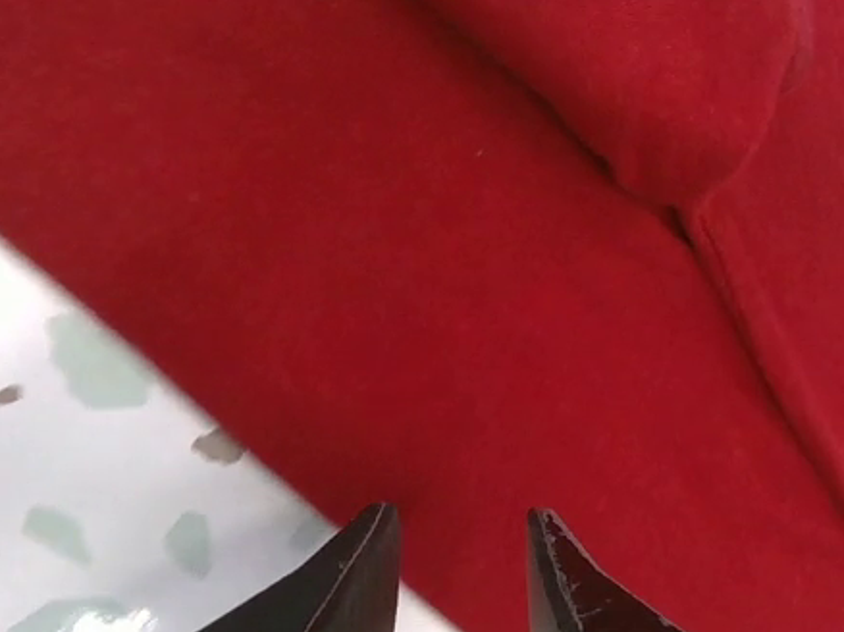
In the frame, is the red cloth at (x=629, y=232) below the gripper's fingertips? no
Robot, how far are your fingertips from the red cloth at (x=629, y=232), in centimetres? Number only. 9.0
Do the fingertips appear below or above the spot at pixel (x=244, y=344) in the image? below
